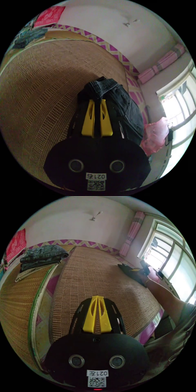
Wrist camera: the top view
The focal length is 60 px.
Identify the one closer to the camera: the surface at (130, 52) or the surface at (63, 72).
surface at (63, 72)
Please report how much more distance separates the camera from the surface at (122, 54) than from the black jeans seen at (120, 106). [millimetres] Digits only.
969
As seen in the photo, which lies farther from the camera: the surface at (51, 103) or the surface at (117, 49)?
surface at (117, 49)
